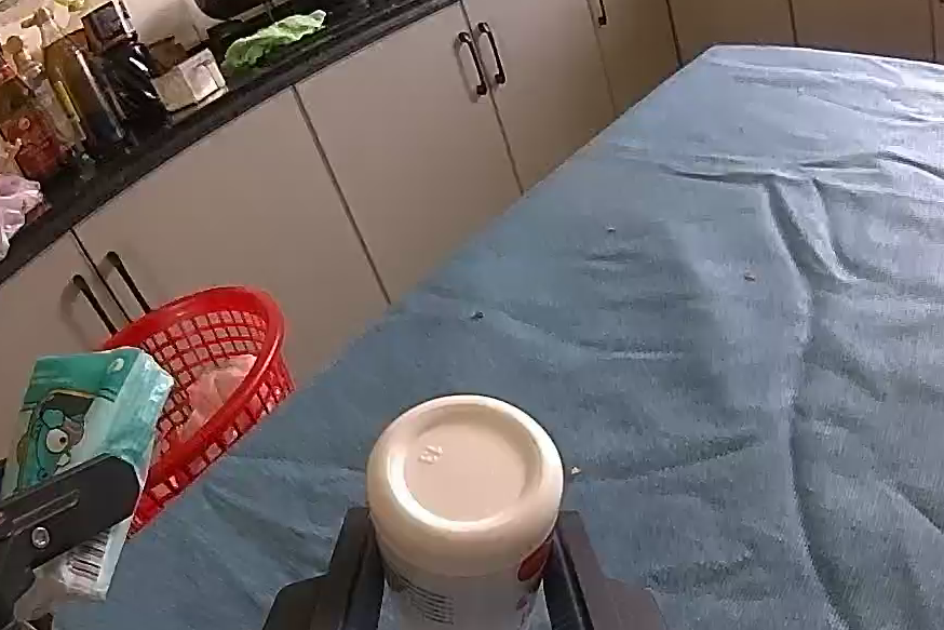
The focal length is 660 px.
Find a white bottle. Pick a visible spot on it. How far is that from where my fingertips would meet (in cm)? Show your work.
Where the fingertips would meet: pixel (461, 539), depth ≈ 12.9 cm
White bottle: pixel (464, 530), depth ≈ 9.3 cm
Forward = object depth - fingertip depth = 9.3 - 12.9 = -3.6 cm
Right of the fingertips ≈ 0.0 cm
Down from the fingertips ≈ -1.2 cm
Straight-line distance = sqrt(forward^2 + right^2 + down^2) = sqrt((-3.6)^2 + 0.0^2 + (-1.2)^2) = 3.8 cm
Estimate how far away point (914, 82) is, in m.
0.415
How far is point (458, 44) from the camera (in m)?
1.125
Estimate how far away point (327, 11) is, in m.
1.103
